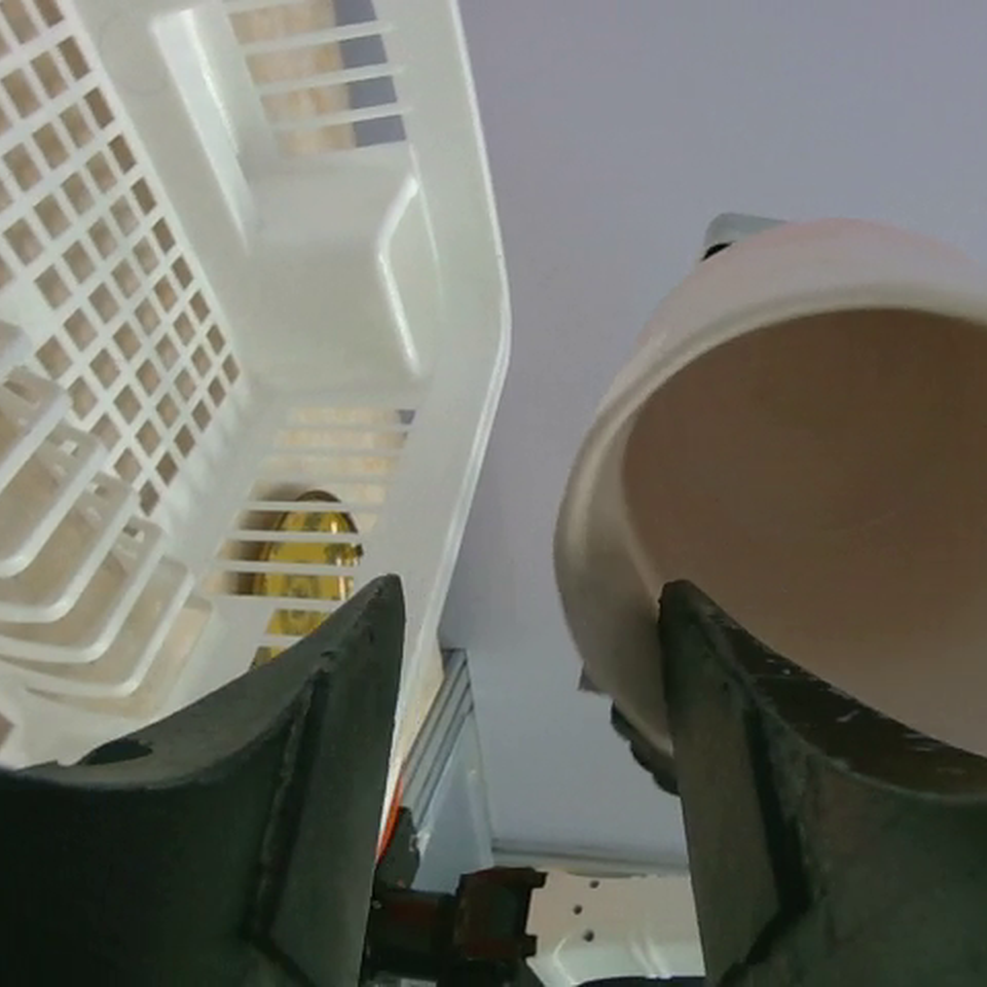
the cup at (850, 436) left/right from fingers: Right: 69 mm.
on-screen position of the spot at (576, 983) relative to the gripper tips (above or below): Below.
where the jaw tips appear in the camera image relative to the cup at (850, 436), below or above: Below.
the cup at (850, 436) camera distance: 176 mm.
